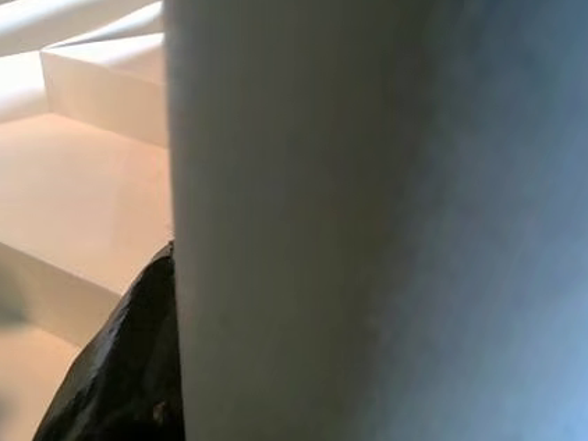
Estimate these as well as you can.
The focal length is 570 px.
**Need depth of the spot at <569, 39> from the camera. Round it.**
4 centimeters

**What depth does the camera see the spot at <333, 203> at? Round it.**
5 centimeters

**Quick check: how far is the spot at <333, 203> from the spot at <43, 429>? Round it.**
4 centimeters

**How far is the spot at <386, 195> to the spot at <569, 39>? Round it.**
2 centimeters

**Checking: how far is the spot at <375, 152> from my camera right now? Round it.**
5 centimeters

**Taking depth into account, what's the distance between the spot at <375, 152> and the spot at <298, 73>? Round it.**
1 centimeter

**How far does the camera sit from the spot at <43, 429>? Round it.**
6 centimeters

